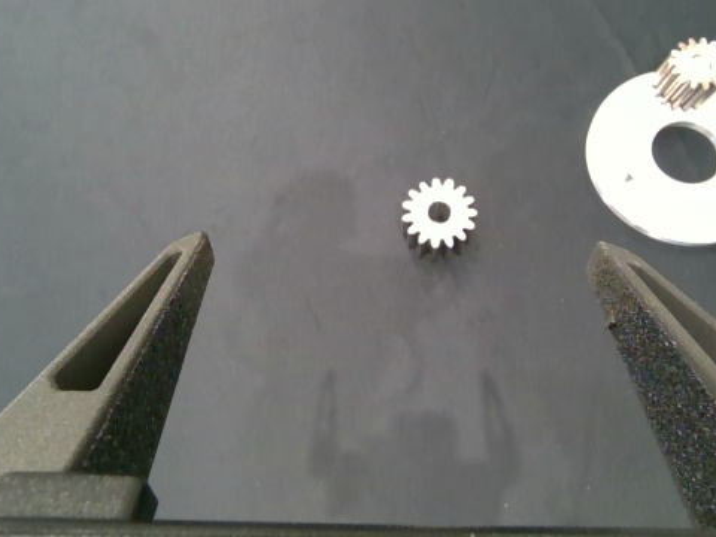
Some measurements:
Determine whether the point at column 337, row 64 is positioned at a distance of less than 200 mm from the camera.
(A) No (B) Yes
A
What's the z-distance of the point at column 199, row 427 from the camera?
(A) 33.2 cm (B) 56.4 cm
A
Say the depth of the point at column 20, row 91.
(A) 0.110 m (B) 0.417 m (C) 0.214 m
B
